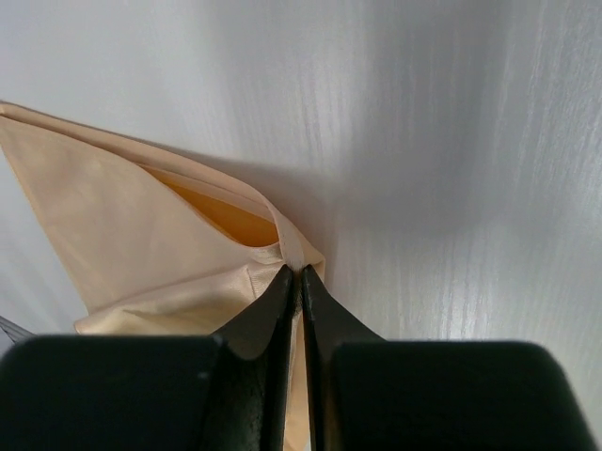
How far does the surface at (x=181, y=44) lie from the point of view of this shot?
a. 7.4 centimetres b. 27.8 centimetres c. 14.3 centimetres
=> c. 14.3 centimetres
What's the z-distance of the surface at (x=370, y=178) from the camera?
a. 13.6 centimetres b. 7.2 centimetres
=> a. 13.6 centimetres
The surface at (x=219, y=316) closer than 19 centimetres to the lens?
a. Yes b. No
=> b. No
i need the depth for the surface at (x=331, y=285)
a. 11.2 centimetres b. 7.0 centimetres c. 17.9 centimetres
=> c. 17.9 centimetres
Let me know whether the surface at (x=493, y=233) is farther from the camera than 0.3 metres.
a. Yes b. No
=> b. No
